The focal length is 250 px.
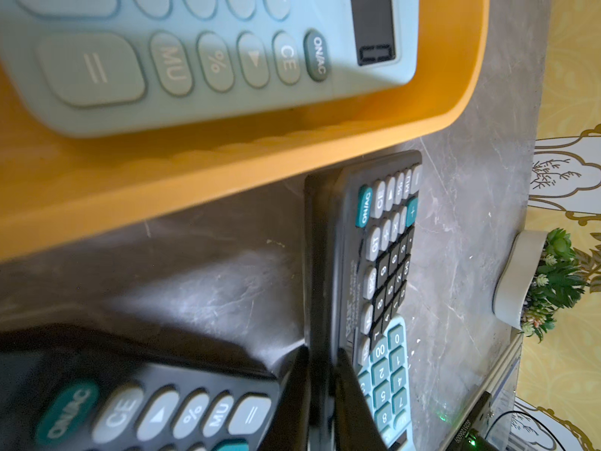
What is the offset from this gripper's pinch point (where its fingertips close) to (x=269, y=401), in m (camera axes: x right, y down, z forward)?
(-0.023, 0.041, 0.043)

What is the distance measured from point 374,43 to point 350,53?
0.48 inches

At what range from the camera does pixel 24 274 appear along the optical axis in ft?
0.300

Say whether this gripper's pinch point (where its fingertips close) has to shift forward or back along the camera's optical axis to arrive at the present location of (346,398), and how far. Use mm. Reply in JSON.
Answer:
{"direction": "back", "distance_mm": 27}

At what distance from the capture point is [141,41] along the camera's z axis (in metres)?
0.080

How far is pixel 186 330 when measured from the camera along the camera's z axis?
4.88 inches

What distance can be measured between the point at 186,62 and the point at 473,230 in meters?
0.339

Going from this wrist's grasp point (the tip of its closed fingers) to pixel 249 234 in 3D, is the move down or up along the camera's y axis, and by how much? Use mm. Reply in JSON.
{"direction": "up", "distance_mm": 44}

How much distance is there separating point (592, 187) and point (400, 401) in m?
0.524

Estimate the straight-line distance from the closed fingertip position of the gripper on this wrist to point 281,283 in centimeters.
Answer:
5.9

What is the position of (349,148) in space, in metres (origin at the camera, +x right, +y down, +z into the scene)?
(0.015, -0.022, 0.073)

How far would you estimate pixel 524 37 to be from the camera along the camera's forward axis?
31.2 cm

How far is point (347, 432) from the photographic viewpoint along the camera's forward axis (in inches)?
2.35

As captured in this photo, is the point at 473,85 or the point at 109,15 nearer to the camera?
the point at 109,15

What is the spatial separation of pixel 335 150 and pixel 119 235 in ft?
0.293

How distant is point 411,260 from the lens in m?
0.228

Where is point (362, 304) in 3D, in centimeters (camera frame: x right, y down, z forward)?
(2.9, 3.4, 11.6)

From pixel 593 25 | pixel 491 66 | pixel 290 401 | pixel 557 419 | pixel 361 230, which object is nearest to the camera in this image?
pixel 290 401

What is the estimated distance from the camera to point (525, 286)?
1.171 ft

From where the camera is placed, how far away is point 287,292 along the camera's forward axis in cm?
15.3

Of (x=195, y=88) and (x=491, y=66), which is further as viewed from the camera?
(x=491, y=66)

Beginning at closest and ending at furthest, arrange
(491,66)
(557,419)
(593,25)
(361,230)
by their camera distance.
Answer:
(361,230), (491,66), (593,25), (557,419)

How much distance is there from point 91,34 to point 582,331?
2.521ft

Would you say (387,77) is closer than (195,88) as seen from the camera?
No

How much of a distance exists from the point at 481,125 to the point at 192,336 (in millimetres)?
338

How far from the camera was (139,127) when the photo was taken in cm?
8.6

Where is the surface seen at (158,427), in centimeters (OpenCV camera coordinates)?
(-5.3, 7.2, 10.2)
